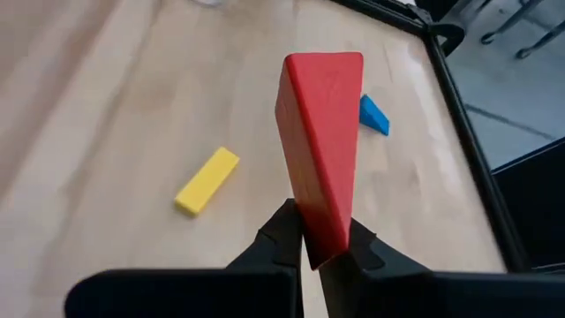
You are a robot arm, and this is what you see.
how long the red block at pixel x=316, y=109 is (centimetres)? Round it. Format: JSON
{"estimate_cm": 6}
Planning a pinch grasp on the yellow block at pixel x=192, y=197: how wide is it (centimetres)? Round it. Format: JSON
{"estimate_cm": 2}
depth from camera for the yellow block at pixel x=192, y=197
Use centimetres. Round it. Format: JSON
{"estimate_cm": 25}
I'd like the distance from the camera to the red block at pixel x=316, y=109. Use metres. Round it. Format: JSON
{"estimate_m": 0.08}
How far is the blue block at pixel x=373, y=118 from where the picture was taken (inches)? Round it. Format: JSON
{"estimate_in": 16}
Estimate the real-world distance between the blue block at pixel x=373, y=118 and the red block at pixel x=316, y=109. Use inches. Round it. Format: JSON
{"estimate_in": 13}
